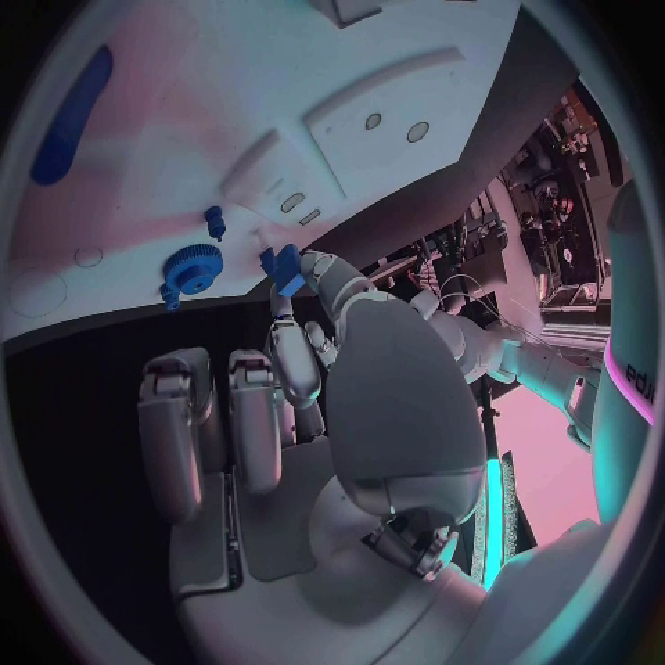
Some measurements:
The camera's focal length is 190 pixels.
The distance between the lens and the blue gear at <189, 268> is 0.141 m.
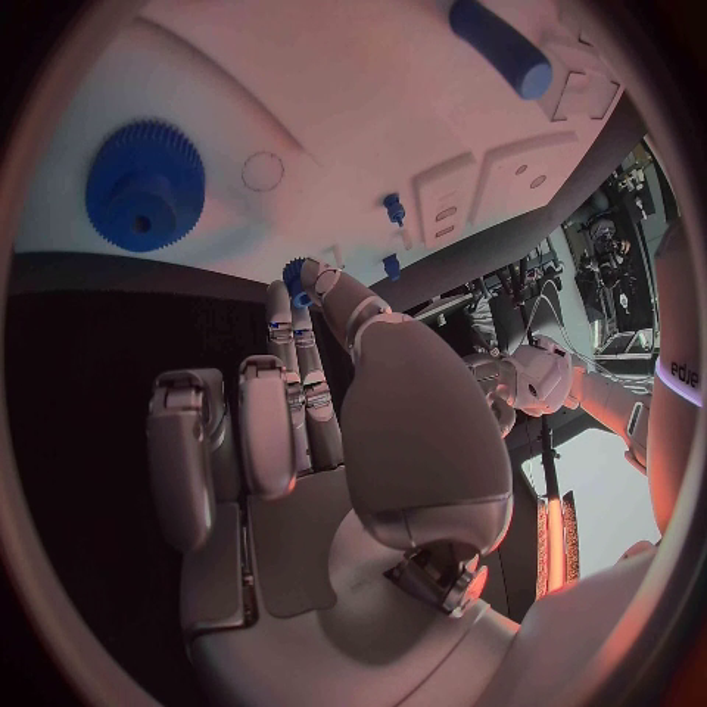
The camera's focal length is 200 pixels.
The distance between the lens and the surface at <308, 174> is 0.099 m.
